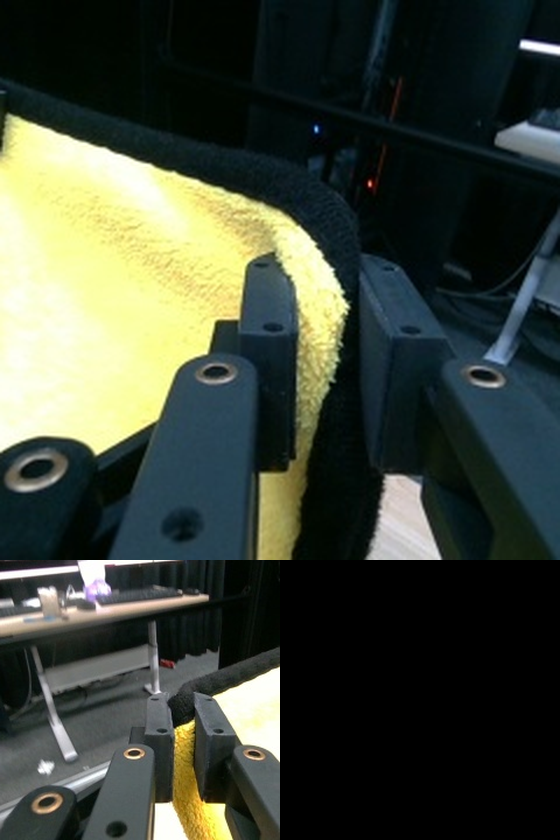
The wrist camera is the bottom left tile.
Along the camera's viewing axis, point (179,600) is 1.2 m out.
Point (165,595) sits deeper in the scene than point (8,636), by 0.3 m.
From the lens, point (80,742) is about 1.5 m away.
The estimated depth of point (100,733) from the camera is 1.6 m.
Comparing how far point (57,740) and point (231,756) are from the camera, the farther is point (57,740).
